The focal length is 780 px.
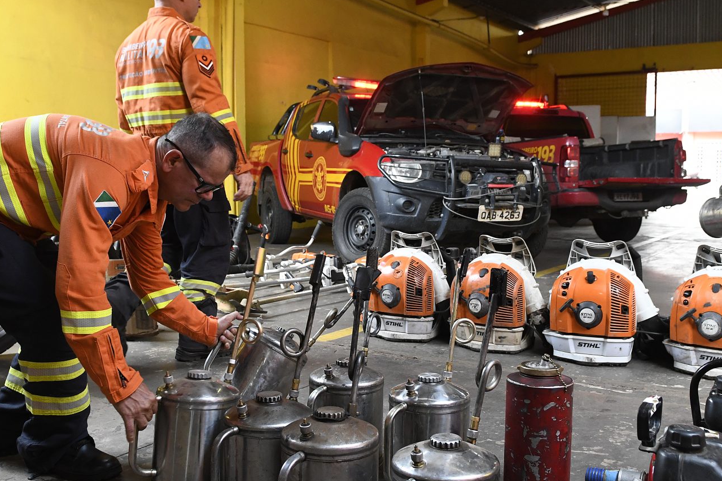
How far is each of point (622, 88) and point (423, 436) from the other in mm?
18977

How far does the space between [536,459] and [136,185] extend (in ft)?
4.40

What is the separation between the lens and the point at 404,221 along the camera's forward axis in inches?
243

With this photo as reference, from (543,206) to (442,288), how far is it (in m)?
2.66

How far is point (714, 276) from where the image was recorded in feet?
11.7

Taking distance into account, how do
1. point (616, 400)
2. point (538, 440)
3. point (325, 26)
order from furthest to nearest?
point (325, 26) > point (616, 400) > point (538, 440)

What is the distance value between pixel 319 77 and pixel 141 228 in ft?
32.9

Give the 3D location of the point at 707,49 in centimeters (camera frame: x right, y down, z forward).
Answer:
(835, -461, 1860)

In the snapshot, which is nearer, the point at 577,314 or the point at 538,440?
the point at 538,440

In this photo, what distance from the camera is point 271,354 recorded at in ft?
8.45

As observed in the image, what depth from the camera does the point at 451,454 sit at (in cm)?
177

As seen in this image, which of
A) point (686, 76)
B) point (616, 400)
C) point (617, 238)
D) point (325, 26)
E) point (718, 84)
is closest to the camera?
point (616, 400)

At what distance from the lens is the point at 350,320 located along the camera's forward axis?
200 inches

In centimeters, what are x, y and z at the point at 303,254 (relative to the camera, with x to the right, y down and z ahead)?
(-45, 11, 618)

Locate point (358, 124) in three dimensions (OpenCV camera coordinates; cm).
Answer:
(-2, -103, 689)

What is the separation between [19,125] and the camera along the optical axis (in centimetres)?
224

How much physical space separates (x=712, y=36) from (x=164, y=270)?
1921 cm

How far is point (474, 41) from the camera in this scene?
17228 mm

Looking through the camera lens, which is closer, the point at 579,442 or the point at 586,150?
the point at 579,442

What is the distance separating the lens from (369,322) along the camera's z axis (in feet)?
10.1

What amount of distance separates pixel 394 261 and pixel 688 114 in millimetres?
27013

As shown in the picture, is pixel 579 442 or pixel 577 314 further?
pixel 577 314

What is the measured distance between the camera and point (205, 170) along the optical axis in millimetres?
2199
